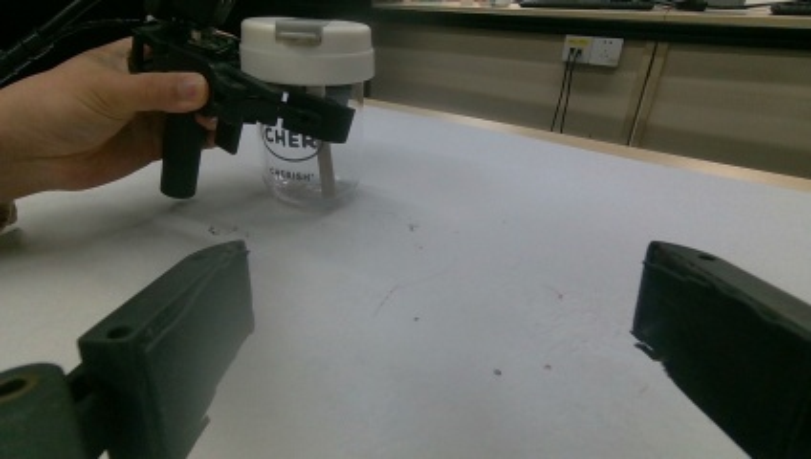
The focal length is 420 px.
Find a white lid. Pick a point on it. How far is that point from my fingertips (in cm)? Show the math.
Where the fingertips would meet: pixel (437, 253), depth ≈ 11.2 cm
White lid: pixel (297, 52), depth ≈ 22.8 cm
Forward = object depth - fingertip depth = 22.8 - 11.2 = 11.6 cm
Right of the fingertips ≈ -6.8 cm
Down from the fingertips ≈ -10.4 cm
Straight-line distance = sqrt(forward^2 + right^2 + down^2) = sqrt(11.6^2 + (-6.8)^2 + (-10.4)^2) = 17.0 cm
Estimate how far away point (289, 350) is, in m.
0.182
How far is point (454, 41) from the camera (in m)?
1.517
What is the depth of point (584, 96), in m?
1.397
